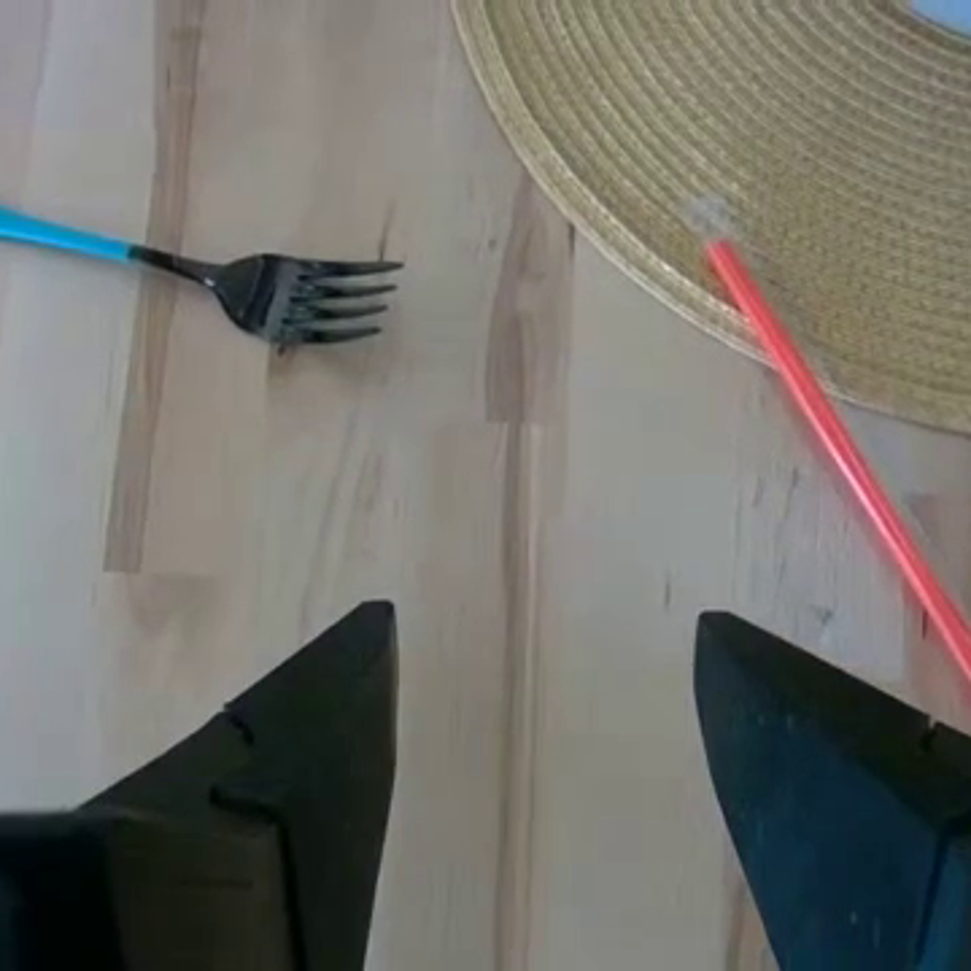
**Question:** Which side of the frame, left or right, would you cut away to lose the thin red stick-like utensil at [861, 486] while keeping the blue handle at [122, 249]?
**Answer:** right

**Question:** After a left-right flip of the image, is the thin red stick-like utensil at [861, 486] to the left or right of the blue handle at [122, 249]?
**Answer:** left

